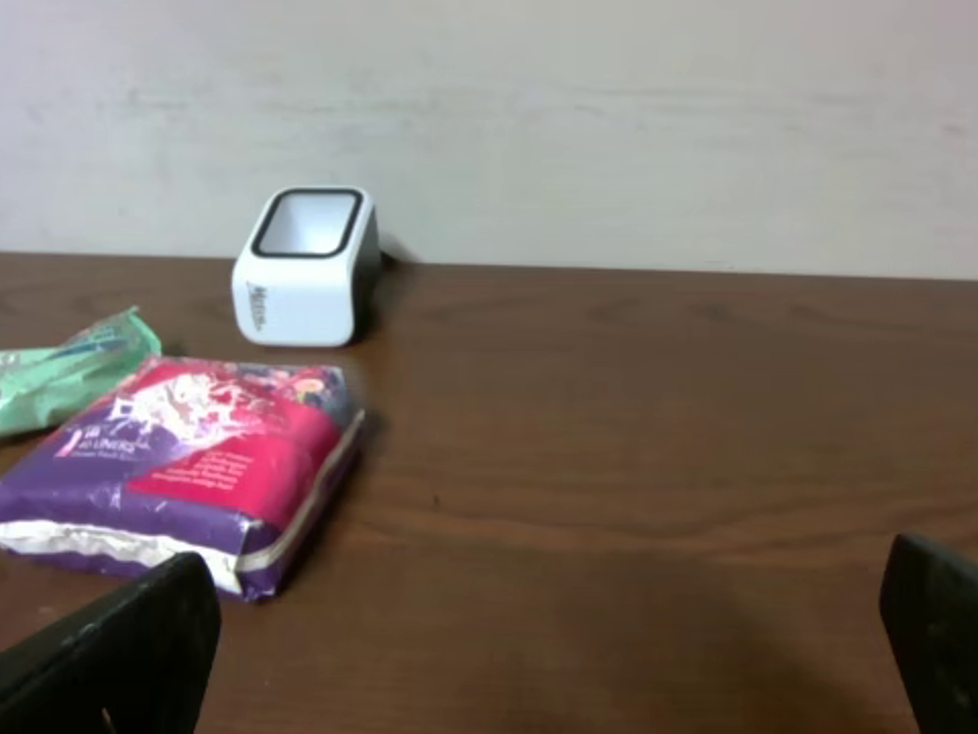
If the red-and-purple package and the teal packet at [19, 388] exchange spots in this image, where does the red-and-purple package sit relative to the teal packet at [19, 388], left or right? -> Left
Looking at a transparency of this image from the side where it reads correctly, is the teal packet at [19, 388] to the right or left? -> Left
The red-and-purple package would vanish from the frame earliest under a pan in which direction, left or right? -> Right
